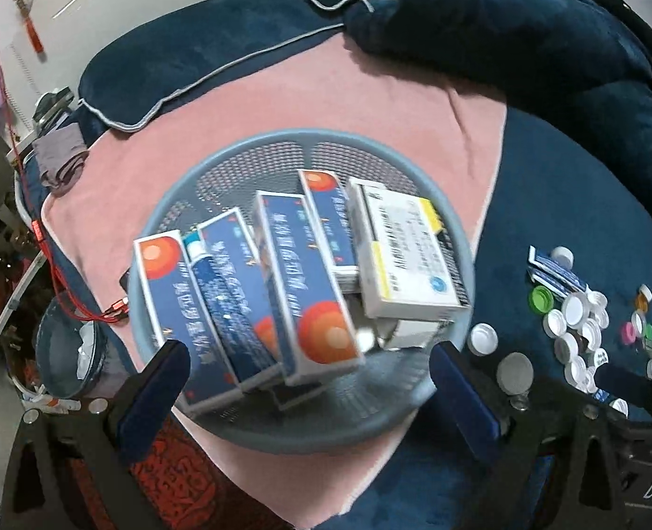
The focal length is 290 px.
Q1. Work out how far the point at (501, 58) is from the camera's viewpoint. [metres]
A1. Maybe 0.311 metres.

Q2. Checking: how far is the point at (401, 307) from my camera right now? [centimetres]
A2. Somewhere near 15.2 centimetres.

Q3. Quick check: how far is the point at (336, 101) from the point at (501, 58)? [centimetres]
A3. Straight line: 29.5 centimetres.

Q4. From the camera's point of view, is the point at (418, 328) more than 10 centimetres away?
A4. yep

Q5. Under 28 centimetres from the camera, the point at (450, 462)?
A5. yep

